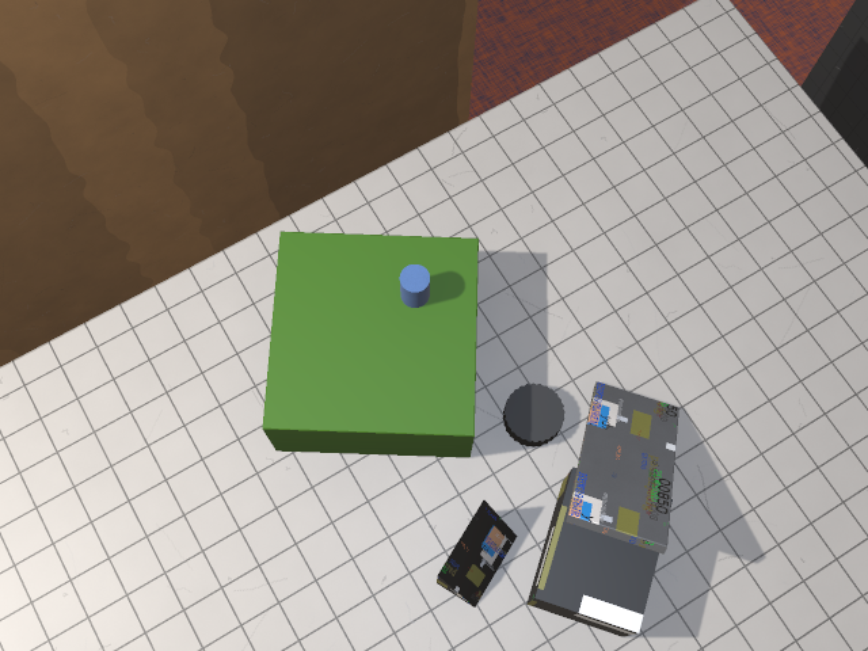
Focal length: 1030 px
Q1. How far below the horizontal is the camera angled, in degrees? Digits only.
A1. 71

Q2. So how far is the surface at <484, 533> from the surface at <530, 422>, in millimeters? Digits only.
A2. 76

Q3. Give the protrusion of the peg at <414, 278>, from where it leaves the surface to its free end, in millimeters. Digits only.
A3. 25

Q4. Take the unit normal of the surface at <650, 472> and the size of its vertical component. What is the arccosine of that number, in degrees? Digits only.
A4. 37

